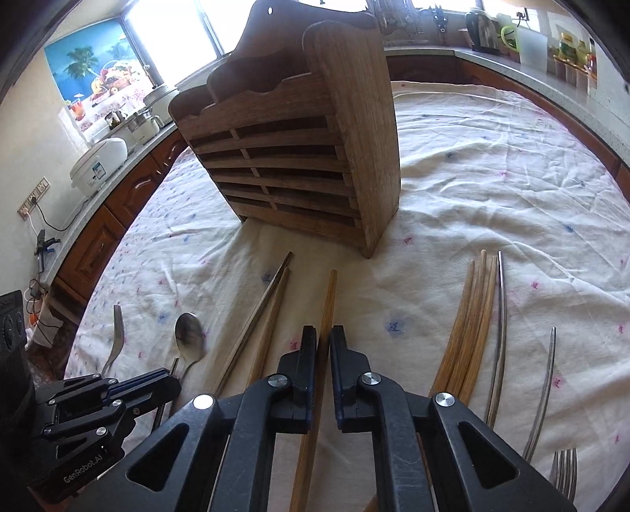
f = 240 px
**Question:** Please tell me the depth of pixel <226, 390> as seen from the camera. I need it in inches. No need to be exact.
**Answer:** Estimated at 5 in.

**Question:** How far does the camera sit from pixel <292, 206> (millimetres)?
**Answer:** 161 mm.

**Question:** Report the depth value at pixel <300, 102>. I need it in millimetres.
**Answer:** 86 mm.

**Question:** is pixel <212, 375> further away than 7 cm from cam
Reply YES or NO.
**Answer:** YES

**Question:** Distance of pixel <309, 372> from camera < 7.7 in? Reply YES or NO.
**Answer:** YES

